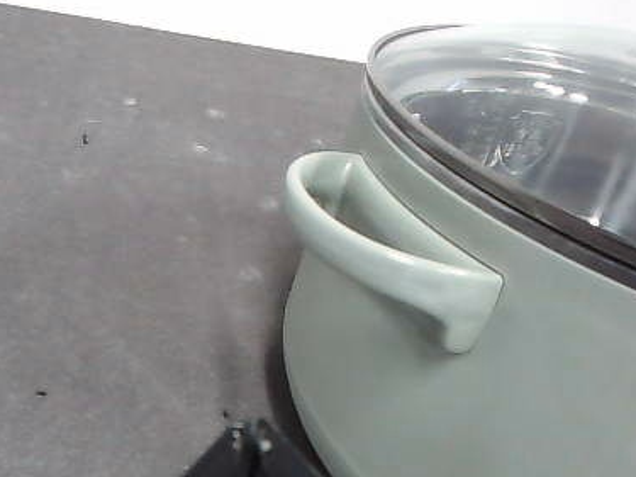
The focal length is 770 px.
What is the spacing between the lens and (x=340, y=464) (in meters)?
0.270

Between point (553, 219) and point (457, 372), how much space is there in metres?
0.051

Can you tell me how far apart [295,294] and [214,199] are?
0.539ft

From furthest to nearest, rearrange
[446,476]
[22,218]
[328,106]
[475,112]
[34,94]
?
[328,106] → [34,94] → [22,218] → [475,112] → [446,476]

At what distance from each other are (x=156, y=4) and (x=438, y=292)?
24.57 inches

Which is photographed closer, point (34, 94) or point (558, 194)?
point (558, 194)

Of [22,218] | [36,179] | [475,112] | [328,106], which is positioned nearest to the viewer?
[475,112]

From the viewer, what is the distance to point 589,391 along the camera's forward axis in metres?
0.196

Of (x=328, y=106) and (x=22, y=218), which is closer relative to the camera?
(x=22, y=218)

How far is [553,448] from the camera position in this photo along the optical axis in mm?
204

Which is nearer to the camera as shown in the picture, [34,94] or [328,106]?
[34,94]

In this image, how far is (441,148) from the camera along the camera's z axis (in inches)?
8.80

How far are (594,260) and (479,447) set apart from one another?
6.4 centimetres

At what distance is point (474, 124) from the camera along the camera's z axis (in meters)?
0.343

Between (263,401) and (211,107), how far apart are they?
1.094ft

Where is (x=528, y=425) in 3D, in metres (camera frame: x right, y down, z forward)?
(0.055, 0.050, 0.207)

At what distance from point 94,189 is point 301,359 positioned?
0.681 ft

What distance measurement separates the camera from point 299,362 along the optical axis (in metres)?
0.301

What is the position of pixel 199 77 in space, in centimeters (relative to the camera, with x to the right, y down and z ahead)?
(-10.1, -13.6, 65.6)

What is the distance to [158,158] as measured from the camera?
0.502 meters

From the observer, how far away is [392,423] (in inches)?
9.56

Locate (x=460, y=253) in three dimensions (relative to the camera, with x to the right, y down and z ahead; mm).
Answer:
(38, 4, 209)

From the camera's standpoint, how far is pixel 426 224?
0.221 meters
